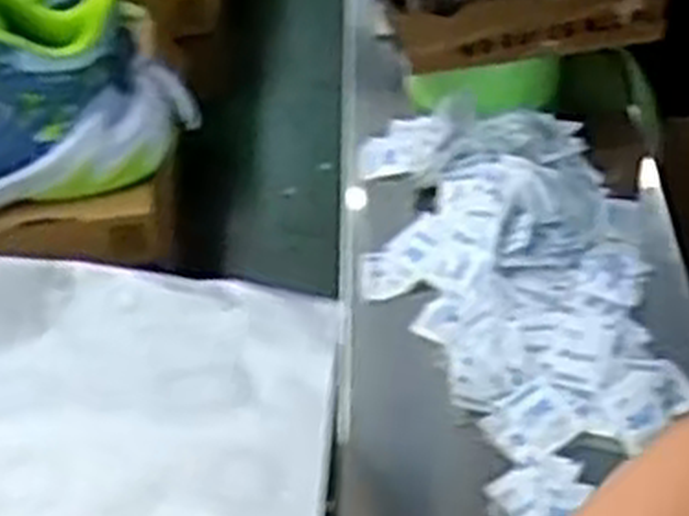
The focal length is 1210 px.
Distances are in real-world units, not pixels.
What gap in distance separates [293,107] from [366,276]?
0.944 ft

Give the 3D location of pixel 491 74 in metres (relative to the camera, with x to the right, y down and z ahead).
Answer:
(0.122, -0.152, 0.995)

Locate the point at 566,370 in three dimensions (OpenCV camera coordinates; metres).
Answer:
(0.138, 0.070, 0.740)

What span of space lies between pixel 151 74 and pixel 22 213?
0.121 meters

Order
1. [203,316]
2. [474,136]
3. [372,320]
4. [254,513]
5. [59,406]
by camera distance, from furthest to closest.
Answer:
[474,136] > [372,320] > [203,316] > [59,406] > [254,513]

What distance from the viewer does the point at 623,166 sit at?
1.022 m

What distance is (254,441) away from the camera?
0.530 metres

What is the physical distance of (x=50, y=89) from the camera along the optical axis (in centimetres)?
75.2

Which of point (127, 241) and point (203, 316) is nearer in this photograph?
point (203, 316)

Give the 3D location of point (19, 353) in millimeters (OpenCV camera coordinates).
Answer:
(-152, 45, 597)

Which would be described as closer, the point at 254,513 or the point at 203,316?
the point at 254,513

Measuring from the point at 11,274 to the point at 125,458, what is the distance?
0.472 feet

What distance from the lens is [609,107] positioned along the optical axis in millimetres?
1077

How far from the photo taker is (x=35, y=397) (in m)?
0.569

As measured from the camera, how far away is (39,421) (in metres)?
0.555

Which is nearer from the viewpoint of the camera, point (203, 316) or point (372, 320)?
point (203, 316)

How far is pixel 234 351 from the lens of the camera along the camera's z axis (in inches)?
23.25

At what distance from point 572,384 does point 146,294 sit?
26.7 centimetres

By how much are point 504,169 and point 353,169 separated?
5.50 inches

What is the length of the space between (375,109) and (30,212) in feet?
1.087

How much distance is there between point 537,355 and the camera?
2.455ft

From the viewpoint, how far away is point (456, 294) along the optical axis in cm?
81.2

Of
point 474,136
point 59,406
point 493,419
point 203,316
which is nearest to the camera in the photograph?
point 59,406
